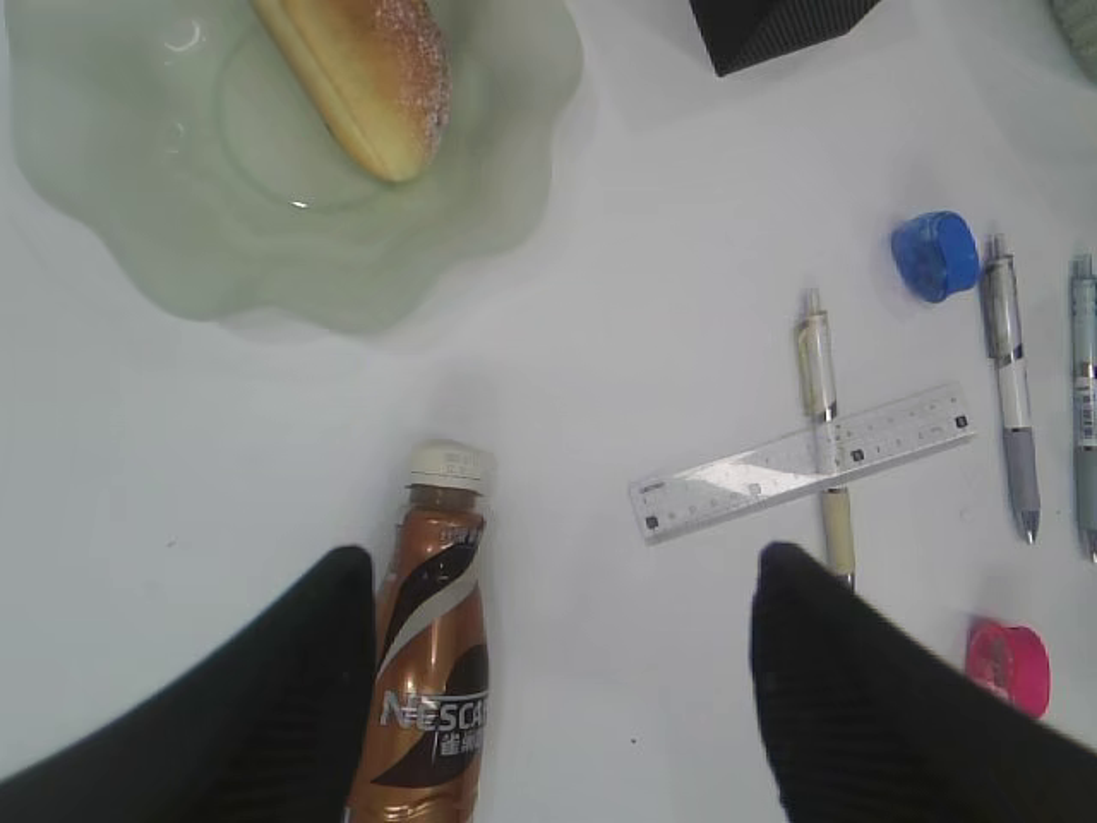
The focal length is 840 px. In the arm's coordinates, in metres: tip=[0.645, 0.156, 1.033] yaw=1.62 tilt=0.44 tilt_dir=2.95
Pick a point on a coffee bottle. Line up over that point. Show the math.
Coffee bottle: at (431, 688)
Spot straight below the gripper: (492, 488)
Gap right in the picture ≈ -0.025 m
Gap up in the picture ≈ -0.072 m
Picture right, in the arm's axes = (cos(yaw), sin(yaw)) = (cos(1.62), sin(1.62)) = (-0.049, 0.999)
Picture up, in the arm's axes = (-sin(yaw), cos(yaw)) = (-0.999, -0.049)
Move = gap right × picture right + gap up × picture up = -0.025 × (-0.049, 0.999) + (-0.072) × (-0.999, -0.049) = (0.073, -0.021) m
Goal = tip + move = (0.645, 0.156) + (0.073, -0.021) = (0.718, 0.135) m
Distance to move = √(0.073² + (-0.021)²) = 0.076 m
Lined up to begin with (within 0.02 m)? 0.076 ≥ 0.02, so no
